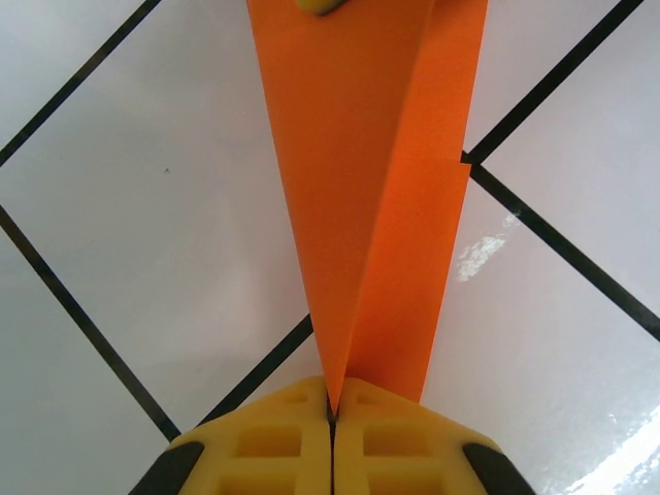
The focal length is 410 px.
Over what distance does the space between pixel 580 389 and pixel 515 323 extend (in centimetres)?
1.9

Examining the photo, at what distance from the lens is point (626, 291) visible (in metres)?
0.090

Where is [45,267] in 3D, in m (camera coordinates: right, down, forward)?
(-0.080, 0.005, 0.114)

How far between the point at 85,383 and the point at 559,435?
0.118 metres

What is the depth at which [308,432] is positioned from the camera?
6.7cm

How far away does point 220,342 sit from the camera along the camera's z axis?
0.104m

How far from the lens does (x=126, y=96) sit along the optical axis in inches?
4.60

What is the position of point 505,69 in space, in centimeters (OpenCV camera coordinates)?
(4.4, -4.5, 10.1)

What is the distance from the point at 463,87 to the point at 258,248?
0.211 ft

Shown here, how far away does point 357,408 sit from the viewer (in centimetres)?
7.5

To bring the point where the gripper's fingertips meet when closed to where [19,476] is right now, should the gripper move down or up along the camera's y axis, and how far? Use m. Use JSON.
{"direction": "down", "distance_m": 0.026}

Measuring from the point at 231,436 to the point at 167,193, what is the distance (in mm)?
70

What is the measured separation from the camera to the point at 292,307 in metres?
0.102

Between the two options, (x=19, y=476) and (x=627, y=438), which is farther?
(x=19, y=476)

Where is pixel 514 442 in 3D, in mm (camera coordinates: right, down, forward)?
(42, 43, 90)

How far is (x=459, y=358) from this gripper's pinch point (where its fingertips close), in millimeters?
30

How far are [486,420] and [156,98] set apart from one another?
120 mm

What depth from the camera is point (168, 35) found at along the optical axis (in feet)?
0.384

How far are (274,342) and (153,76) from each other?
0.083m

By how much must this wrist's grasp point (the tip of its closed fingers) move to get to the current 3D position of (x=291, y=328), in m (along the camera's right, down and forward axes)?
(-0.011, -0.015, 0.007)

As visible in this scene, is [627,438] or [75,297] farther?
[75,297]

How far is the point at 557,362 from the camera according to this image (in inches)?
3.58

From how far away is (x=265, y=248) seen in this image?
4.12 inches

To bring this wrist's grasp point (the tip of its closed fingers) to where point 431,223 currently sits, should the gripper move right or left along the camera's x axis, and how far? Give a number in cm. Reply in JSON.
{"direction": "right", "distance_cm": 2.2}

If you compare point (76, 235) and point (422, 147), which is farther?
point (76, 235)
